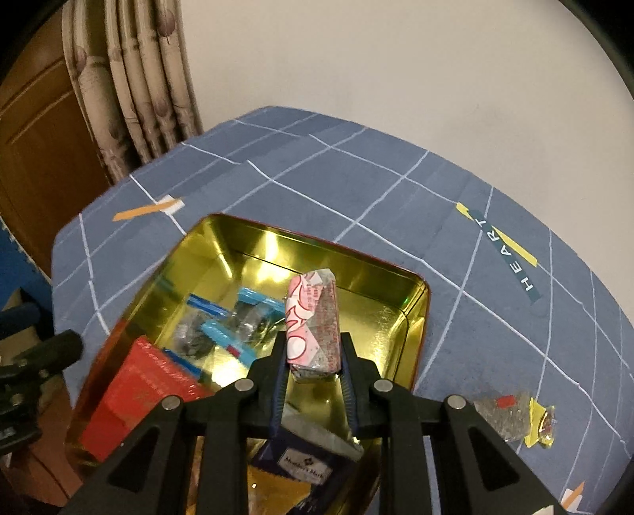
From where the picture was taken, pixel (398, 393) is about 7.1cm away.
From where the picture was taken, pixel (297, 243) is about 16.9cm away.
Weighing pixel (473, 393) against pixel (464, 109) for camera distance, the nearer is pixel (473, 393).
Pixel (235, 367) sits 15.6cm from the camera.
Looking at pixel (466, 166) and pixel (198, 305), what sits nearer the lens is pixel (198, 305).
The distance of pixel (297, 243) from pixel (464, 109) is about 34.5cm.
